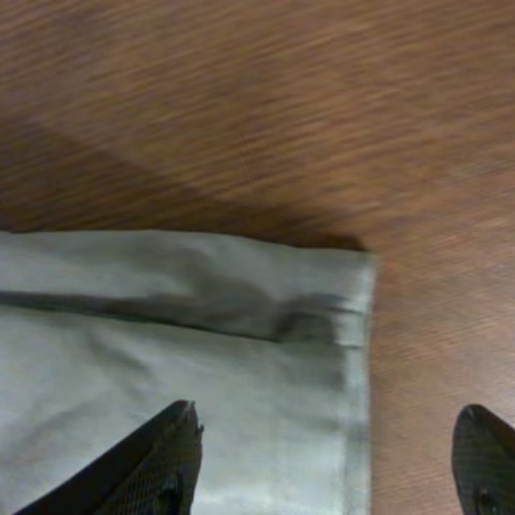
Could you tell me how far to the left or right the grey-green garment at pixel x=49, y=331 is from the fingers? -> left by 9.6 cm
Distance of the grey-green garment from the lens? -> 15.9 cm
